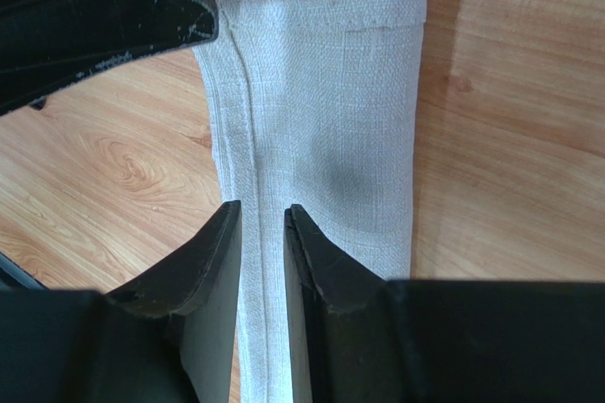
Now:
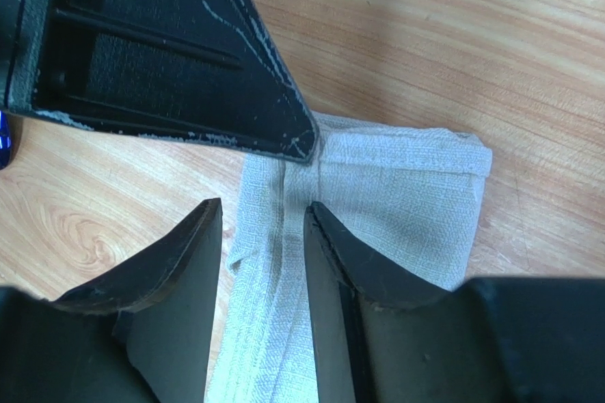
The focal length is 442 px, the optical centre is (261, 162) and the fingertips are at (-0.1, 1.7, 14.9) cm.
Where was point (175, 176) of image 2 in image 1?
[167, 89]
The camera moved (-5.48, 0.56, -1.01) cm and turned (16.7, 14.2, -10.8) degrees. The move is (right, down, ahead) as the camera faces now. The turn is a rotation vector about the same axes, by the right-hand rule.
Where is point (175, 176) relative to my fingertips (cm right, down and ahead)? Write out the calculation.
Same point in image 1: (167, 89)
Lens distortion: small
Corrected for the turn = (167, 89) rotated by (-16.7, -14.2, 10.8) degrees = (50, 189)
Shift in x = 50 − 175 = -125 px
Pixels from centre = 50 − 261 = -211 px
Depth = (focal length × move right − pixels from centre × move ahead) ÷ shift = (442 × (-5.48) − (-211) × (-1.01)) ÷ (-125) = (-2422.16 − 213.11) ÷ (-125) = -2635.27 ÷ (-125) = 21.1 cm
Right of the camera = (x − centre x) × depth ÷ focal length = (175 − 261) × 21.1 ÷ 442 = -4.1 cm
Down from the camera = (y − centre y) × depth ÷ focal length = (176 − 162) × 21.1 ÷ 442 = 0.7 cm
From the fingertips = (right, down, depth) − fingertips = (-4.1, 0.7, 21.1) − (-0.1, 1.7, 14.9) = (-4.0, -1.0, 6.2) cm
Between the fingers? no
